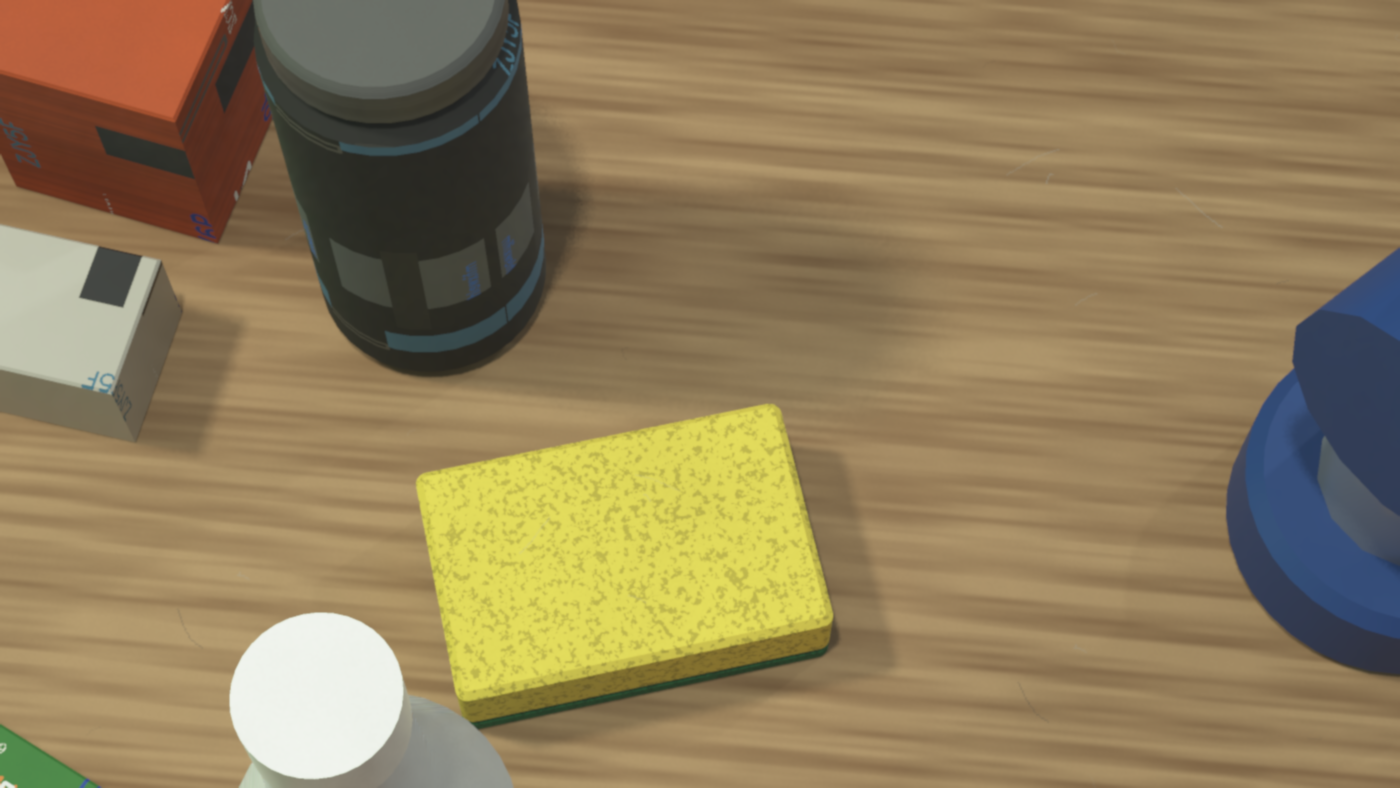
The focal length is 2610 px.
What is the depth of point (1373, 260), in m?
0.748
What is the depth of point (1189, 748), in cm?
68.8
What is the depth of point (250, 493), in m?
0.716
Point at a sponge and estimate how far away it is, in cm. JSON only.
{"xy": [624, 565], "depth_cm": 67.9}
